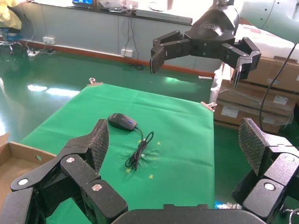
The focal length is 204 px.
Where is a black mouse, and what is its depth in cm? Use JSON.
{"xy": [122, 122], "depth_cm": 67.9}
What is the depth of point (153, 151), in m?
0.620
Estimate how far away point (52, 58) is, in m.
2.967
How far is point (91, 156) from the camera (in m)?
0.119
